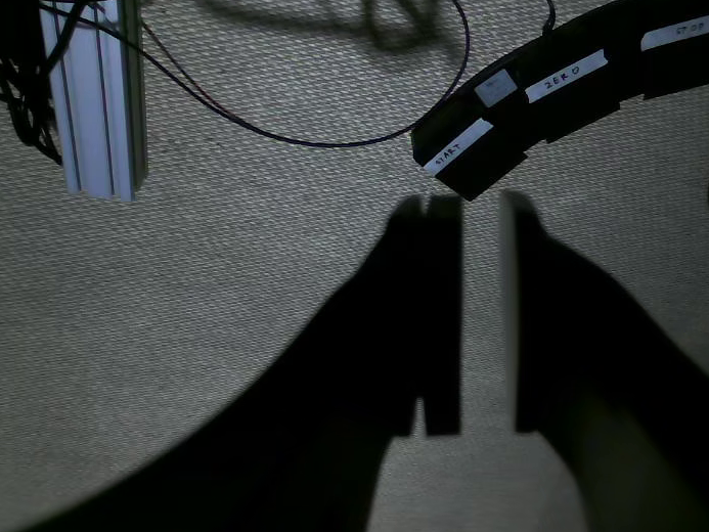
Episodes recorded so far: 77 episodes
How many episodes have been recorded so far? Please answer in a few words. 77 episodes
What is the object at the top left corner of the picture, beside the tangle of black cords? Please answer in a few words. A silver grooved metal post
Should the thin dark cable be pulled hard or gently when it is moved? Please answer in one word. Gently
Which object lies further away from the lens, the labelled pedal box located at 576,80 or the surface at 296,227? the surface at 296,227
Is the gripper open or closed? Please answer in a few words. Slightly open
